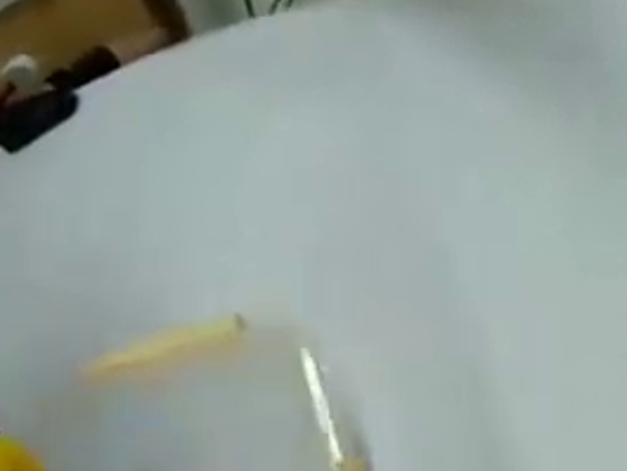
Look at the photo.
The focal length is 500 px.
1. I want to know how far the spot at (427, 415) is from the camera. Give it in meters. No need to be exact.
0.20
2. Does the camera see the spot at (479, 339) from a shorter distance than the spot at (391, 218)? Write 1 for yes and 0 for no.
1
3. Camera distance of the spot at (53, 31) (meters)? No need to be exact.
1.66
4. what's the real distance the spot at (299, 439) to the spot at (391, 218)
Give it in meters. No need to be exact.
0.13
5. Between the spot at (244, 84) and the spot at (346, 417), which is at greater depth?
spot at (244, 84)
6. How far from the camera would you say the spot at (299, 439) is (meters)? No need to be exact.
0.21
